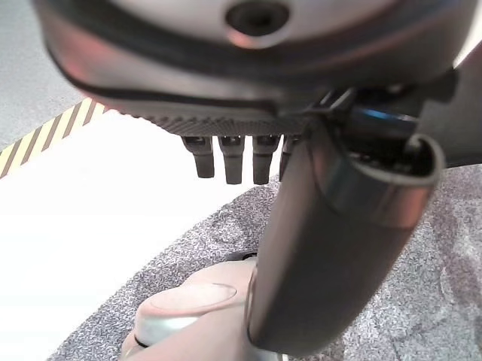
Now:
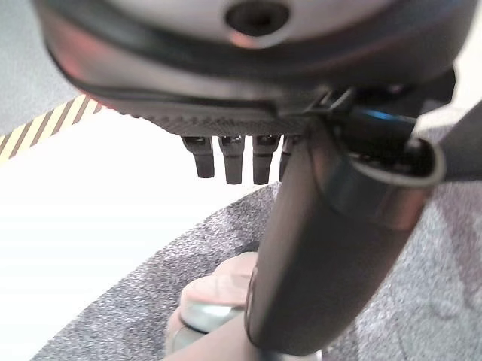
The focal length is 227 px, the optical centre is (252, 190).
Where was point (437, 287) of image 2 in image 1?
[424, 280]
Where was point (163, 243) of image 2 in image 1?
[141, 263]
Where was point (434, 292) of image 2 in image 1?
[421, 286]
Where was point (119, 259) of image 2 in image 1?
[96, 284]
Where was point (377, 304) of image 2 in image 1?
hidden
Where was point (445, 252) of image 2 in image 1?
[427, 244]
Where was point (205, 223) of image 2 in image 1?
[184, 238]
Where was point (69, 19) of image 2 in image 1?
on the gripper
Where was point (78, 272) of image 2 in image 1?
[55, 302]
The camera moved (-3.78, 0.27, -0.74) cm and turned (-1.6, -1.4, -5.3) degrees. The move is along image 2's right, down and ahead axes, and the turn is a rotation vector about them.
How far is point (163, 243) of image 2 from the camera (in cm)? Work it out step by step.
In image 1: (141, 263)
Lens distortion: small
Without the rotation = (141, 263) rotated by (1.6, 1.4, 5.3) degrees = (143, 245)
Shift in x = 143 - 163 = -20 px
Pixels from centre = 143 - 252 = -109 px
Depth = (focal length * move right - pixels from centre * move ahead) / shift = (227 * (-3.78) - (-109) * (-0.74)) / (-20) = (-858.06 - 80.66) / (-20) = -938.72 / (-20) = 46.9 cm
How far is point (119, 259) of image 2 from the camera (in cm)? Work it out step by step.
In image 1: (96, 284)
Lens distortion: small
Without the rotation = (96, 284) rotated by (1.6, 1.4, 5.3) degrees = (98, 261)
Shift in x = 98 - 119 = -21 px
Pixels from centre = 98 - 252 = -154 px
Depth = (focal length * move right - pixels from centre * move ahead) / shift = (227 * (-3.78) - (-154) * (-0.74)) / (-21) = (-858.06 - 113.96) / (-21) = -972.02 / (-21) = 46.3 cm
